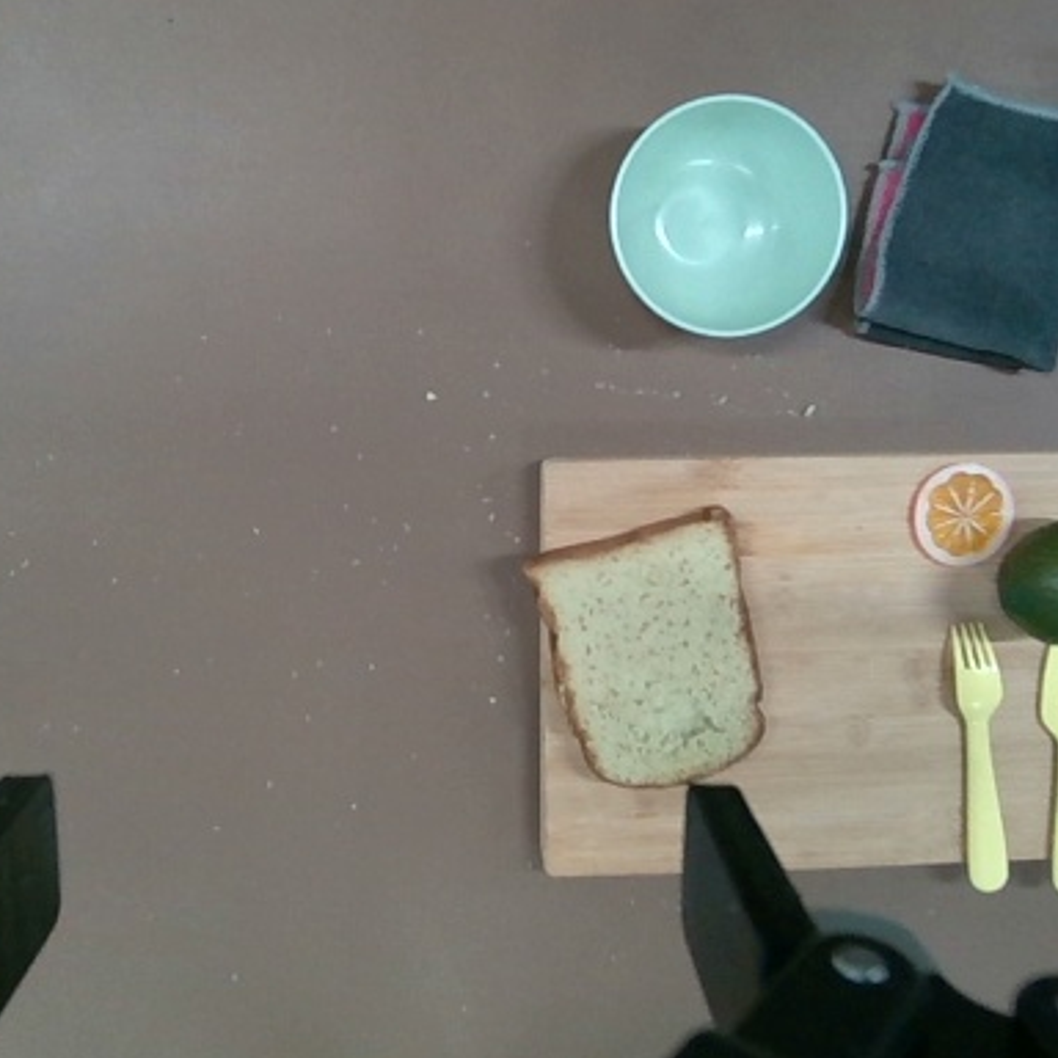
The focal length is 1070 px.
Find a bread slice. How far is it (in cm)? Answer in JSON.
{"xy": [643, 607], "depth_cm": 57.0}
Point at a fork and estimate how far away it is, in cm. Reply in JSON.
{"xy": [973, 657], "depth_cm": 58.6}
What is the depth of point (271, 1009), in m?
0.62
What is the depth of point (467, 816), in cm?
61.3
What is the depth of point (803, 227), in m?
0.55
